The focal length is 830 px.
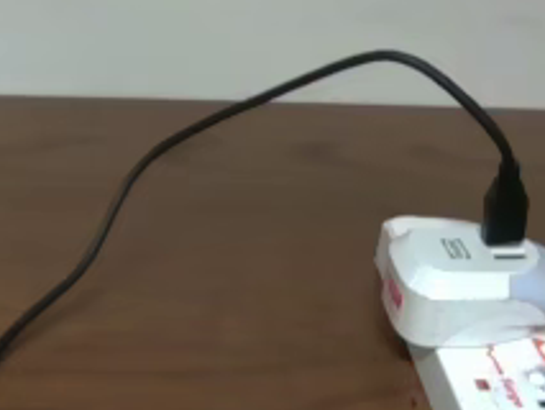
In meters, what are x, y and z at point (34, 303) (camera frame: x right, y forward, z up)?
(-0.116, 0.393, -0.048)

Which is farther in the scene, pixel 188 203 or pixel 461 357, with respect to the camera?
pixel 188 203

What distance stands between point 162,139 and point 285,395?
0.256 meters

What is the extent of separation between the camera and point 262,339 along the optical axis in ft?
1.260

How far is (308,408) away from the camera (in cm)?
34.6

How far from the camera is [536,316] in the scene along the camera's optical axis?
0.349 meters

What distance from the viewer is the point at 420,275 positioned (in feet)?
1.120

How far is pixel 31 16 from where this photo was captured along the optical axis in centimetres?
57.8

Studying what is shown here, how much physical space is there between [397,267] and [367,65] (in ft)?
0.986

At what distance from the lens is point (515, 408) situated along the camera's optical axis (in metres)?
0.320

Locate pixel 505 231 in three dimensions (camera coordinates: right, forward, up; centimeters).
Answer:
(9.6, 35.8, -1.2)

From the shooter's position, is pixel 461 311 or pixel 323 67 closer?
pixel 461 311

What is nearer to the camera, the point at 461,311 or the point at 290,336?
the point at 461,311

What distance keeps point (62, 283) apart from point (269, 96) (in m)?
0.265

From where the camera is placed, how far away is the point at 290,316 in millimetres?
400

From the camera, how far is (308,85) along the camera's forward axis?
626mm

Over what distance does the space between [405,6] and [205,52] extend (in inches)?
5.65

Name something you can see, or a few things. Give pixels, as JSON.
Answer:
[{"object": "cable", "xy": [39, 303]}]
